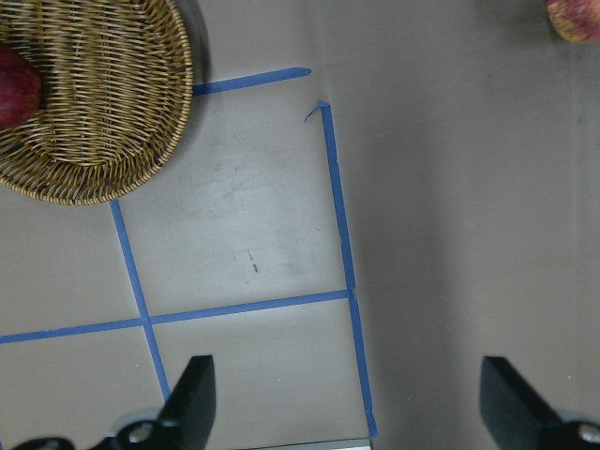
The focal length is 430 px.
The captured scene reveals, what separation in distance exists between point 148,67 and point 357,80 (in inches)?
7.92

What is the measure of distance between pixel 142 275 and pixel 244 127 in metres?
0.198

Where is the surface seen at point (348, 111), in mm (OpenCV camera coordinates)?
(45, -114, 427)

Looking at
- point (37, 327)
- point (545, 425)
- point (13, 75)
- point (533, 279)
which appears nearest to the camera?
point (545, 425)

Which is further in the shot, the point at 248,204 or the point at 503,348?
the point at 503,348

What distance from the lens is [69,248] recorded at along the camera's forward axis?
1.553 feet

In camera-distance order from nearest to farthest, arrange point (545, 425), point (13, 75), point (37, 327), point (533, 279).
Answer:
point (545, 425), point (13, 75), point (533, 279), point (37, 327)

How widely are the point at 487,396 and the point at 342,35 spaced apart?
0.360 metres

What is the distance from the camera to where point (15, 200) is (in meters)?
0.461

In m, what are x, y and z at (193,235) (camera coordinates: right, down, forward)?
(-0.116, 0.010, 0.465)

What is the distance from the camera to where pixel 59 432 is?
53.6 cm

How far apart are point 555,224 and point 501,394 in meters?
0.380

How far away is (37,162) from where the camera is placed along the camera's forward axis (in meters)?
0.438

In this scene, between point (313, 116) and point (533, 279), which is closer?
point (313, 116)

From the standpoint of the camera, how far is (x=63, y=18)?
1.343ft

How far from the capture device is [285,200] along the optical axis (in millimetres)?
452

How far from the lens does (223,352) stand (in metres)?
0.498

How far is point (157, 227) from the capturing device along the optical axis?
0.464m

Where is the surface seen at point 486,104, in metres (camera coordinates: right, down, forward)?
(0.178, -0.118, 0.421)

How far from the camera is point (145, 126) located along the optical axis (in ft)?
1.414

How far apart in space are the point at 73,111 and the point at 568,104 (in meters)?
0.484

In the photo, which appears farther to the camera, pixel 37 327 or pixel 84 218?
pixel 37 327

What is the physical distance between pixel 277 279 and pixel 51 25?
333 mm
